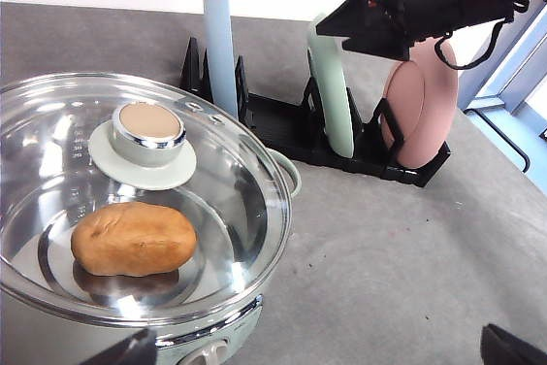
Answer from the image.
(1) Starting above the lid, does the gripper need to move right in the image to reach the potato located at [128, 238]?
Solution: no
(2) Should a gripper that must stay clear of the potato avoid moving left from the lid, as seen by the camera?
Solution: yes
